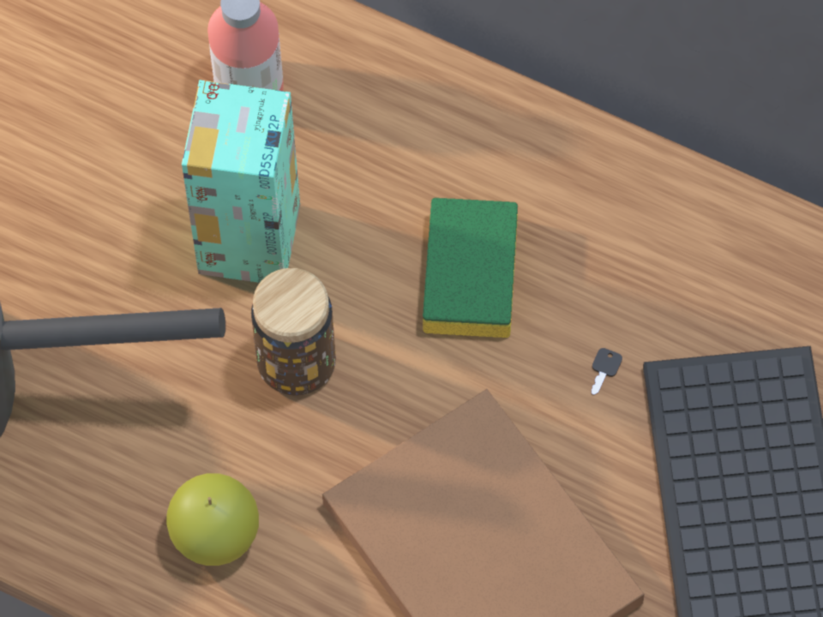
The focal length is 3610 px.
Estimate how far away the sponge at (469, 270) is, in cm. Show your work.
Actual span ≈ 10.8 cm
Edges: (466, 334), (474, 200)
Apparent span = √((474 - 466)² + (334 - 200)²) = 134 px
Distance = focal length · actual span / apparent span = 3610 · 10.8 / 134 = 291.0 cm
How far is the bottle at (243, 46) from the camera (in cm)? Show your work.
Actual span ≈ 5.3 cm
Edges: (210, 49), (278, 43)
Apparent span = √((278 - 210)² + (49 - 43)²) = 68 px
Distance = focal length · actual span / apparent span = 3610 · 5.3 / 68 = 281.4 cm
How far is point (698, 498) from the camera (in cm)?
272.4
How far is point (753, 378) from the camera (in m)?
2.762
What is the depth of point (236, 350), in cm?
279.6
